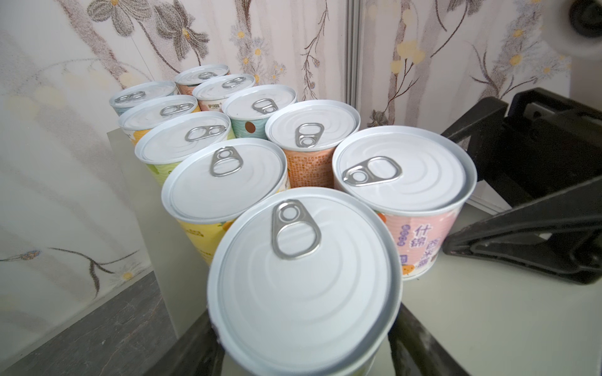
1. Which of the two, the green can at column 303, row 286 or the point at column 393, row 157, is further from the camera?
That's the point at column 393, row 157.
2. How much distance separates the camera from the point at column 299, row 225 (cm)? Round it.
It's about 10 centimetres away.
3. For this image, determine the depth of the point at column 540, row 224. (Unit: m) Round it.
It's roughly 0.10 metres from the lens.
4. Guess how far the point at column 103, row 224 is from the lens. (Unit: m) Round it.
Approximately 0.48 metres.
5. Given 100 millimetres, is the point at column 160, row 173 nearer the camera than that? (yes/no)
no
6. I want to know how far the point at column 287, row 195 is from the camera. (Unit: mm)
109 millimetres from the camera.
